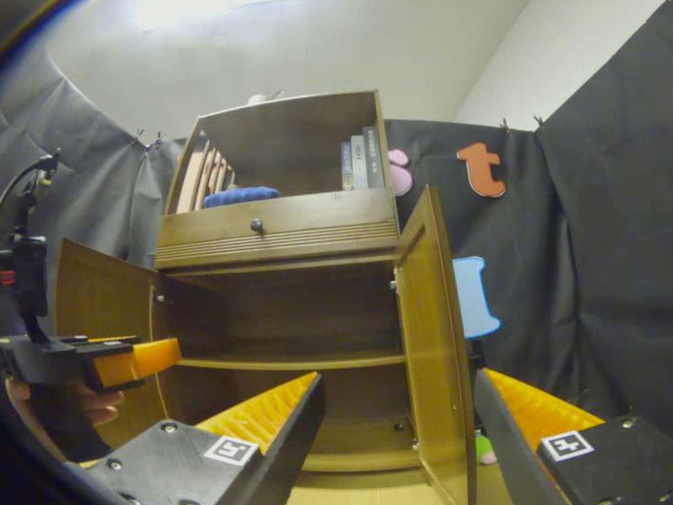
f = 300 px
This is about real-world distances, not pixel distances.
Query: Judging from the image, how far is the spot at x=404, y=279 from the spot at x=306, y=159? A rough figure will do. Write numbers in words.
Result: seventy-six centimetres
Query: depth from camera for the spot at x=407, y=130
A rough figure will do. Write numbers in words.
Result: one hundred thirteen centimetres
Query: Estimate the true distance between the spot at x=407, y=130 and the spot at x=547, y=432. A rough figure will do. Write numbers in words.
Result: one hundred twenty-eight centimetres
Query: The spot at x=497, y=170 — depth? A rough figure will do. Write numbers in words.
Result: one hundred five centimetres
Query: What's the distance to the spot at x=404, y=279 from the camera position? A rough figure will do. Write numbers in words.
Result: forty-eight centimetres
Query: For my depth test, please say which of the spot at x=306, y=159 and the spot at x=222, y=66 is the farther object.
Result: the spot at x=222, y=66
